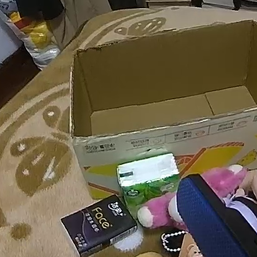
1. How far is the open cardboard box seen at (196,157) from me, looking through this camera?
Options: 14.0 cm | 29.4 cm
29.4 cm
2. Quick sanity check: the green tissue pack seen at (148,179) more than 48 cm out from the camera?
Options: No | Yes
No
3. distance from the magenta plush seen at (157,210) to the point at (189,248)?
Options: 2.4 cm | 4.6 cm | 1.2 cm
4.6 cm
